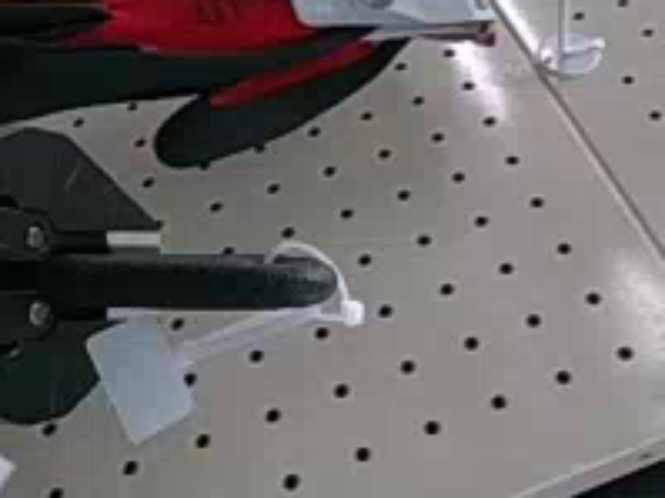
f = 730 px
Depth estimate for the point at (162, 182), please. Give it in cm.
Close to 38.5cm.
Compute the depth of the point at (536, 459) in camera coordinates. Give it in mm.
Estimated at 271mm.
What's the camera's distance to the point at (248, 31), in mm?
289mm or so.
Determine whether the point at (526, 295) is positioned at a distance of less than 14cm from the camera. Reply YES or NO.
NO
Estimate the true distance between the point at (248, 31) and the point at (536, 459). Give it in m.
Roughly 0.199m in a straight line.
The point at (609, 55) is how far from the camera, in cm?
38.8cm from the camera.
